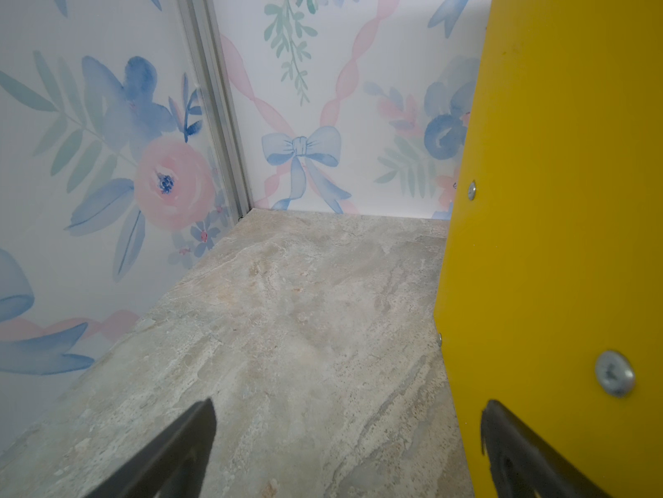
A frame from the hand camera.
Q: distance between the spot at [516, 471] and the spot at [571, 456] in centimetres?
2.8 centimetres
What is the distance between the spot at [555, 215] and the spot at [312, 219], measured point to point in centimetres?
39.3 centimetres
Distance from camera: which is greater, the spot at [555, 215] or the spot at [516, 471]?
the spot at [555, 215]
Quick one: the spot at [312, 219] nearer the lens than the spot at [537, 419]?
no
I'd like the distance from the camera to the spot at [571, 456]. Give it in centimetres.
8.3 centimetres
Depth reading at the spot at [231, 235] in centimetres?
44.4 centimetres
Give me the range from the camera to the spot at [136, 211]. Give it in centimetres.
35.9 centimetres
